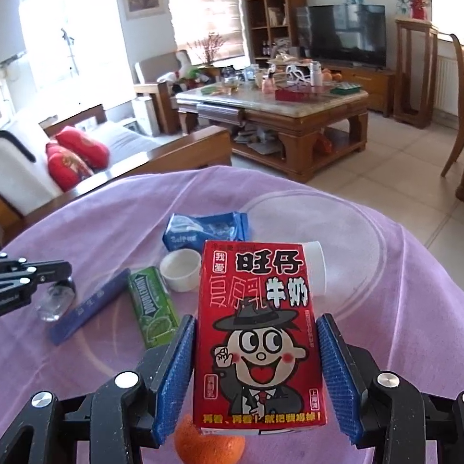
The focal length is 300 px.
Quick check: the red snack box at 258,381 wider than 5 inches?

no

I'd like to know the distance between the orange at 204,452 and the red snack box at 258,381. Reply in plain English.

Estimated: 2.2 inches.

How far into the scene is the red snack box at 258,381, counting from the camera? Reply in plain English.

Somewhere near 4.0 inches.

